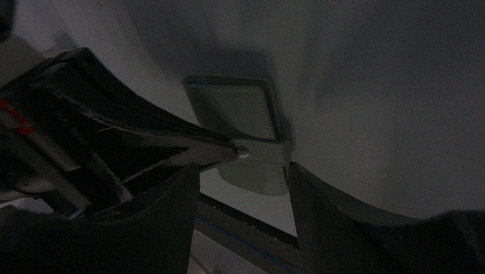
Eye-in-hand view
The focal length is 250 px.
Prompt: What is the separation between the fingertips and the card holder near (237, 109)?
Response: Roughly 4.0 centimetres

